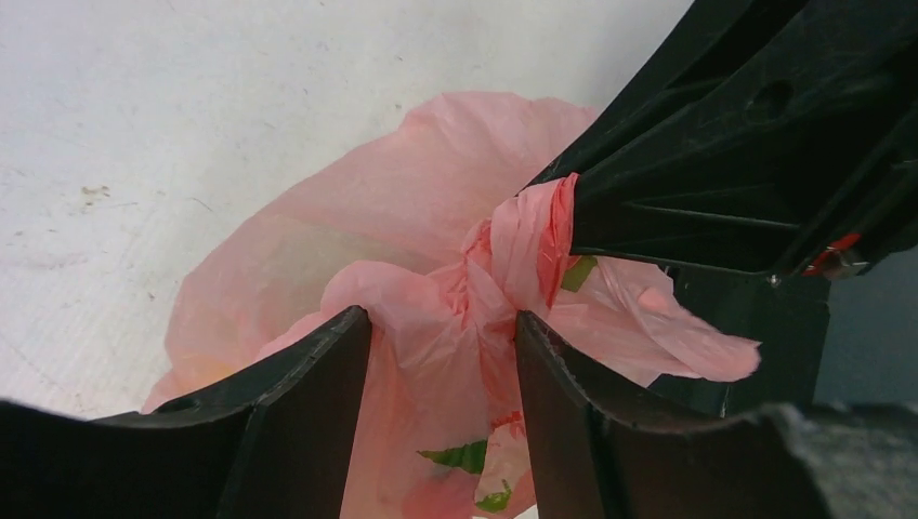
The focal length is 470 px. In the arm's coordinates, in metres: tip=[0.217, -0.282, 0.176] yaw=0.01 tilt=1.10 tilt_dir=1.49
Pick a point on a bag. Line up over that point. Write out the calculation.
Bag: pixel (455, 357)
Where the gripper would land: (440, 318)
Offset right in the image ≈ 0.005 m
Offset up in the image ≈ -0.012 m
Image right, in the arm's axes = (cos(yaw), sin(yaw)) = (cos(0.01), sin(0.01)) = (1.000, 0.010)
Image up, in the arm's axes = (-sin(yaw), cos(yaw)) = (-0.010, 1.000)
Move = offset right * image right + offset up * image up = 0.005 * (1.000, 0.010) + (-0.012) * (-0.010, 1.000) = (0.005, -0.012) m
Goal = tip + move = (0.217, -0.282) + (0.005, -0.012) = (0.222, -0.294) m
Distance to move = sqrt(0.005^2 + (-0.012)^2) = 0.013 m
Lined up before moving (within 0.02 m)? 0.013 < 0.02, so yes
